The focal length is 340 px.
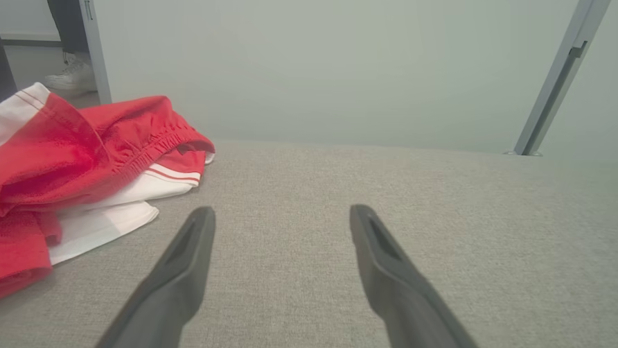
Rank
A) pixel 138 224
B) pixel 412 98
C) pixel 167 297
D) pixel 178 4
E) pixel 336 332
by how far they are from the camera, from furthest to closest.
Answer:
pixel 412 98 → pixel 178 4 → pixel 138 224 → pixel 336 332 → pixel 167 297

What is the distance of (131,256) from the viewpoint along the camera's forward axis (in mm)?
261

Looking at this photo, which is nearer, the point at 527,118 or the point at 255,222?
the point at 255,222

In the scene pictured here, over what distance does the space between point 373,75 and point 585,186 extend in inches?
17.24

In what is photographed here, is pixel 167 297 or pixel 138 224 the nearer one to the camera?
pixel 167 297

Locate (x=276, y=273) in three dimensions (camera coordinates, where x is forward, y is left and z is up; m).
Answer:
(0.260, 0.025, -0.077)

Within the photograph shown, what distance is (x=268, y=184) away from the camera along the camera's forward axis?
0.37m

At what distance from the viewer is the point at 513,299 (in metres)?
0.26

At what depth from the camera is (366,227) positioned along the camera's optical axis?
0.09 m

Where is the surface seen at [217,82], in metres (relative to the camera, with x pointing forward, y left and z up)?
(0.735, 0.198, 0.197)

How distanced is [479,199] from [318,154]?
0.20 meters

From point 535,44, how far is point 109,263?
0.87 meters

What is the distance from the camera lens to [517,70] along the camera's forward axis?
768mm

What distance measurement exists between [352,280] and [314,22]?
0.57 meters

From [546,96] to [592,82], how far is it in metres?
0.10

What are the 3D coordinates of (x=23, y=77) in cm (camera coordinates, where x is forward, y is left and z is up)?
(164.8, 146.1, 50.1)

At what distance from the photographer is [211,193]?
13.54 inches

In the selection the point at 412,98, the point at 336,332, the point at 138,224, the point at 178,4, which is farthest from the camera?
the point at 412,98

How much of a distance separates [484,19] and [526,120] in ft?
0.89

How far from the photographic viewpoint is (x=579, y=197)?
417 millimetres

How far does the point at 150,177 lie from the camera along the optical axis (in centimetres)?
32.3

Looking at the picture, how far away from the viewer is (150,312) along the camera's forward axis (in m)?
0.07

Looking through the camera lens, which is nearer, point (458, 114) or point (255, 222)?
point (255, 222)
